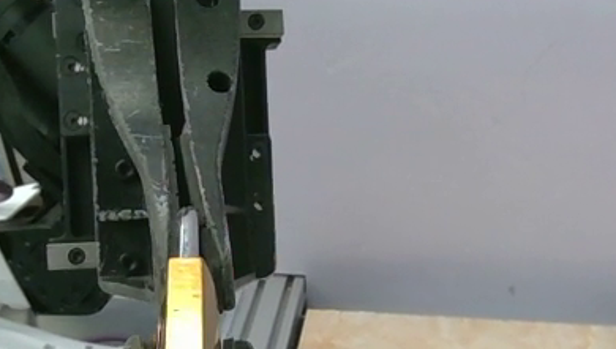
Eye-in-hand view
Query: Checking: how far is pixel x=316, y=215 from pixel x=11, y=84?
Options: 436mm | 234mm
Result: 436mm
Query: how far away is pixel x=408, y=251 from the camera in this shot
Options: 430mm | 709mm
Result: 709mm
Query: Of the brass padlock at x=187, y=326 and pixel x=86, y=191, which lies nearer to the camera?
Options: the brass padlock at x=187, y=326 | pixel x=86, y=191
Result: the brass padlock at x=187, y=326
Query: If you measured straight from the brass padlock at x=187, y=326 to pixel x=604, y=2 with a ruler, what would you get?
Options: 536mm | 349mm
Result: 536mm
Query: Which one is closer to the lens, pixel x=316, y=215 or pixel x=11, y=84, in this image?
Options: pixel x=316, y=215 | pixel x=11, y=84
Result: pixel x=11, y=84
